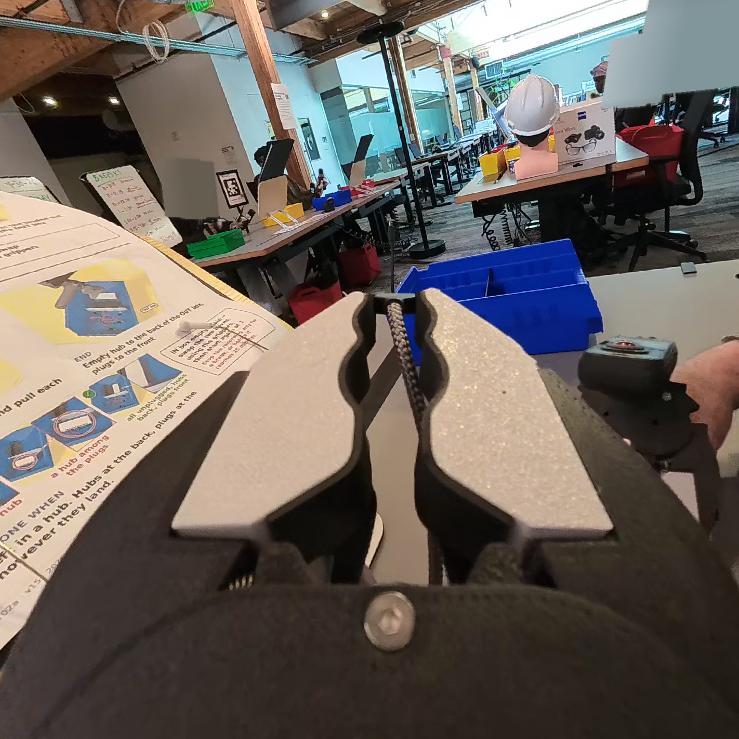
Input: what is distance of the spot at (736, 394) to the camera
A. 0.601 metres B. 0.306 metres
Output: B
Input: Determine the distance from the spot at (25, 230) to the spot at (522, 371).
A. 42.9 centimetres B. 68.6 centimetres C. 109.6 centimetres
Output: A
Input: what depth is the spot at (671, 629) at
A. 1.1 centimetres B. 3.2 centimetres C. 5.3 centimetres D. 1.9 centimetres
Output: C
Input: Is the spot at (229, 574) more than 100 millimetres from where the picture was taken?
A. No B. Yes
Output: A
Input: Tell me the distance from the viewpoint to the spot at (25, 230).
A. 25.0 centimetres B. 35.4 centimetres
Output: B
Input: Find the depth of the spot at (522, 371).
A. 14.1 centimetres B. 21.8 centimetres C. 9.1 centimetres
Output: C
